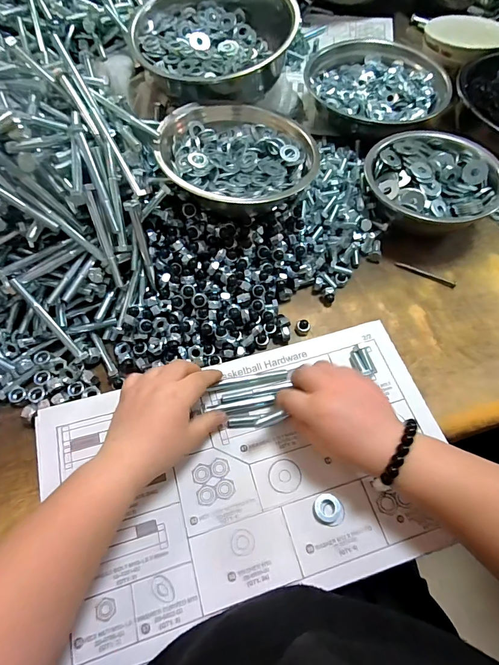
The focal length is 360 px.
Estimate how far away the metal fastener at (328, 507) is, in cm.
33.1
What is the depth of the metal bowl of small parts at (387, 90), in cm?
59.0
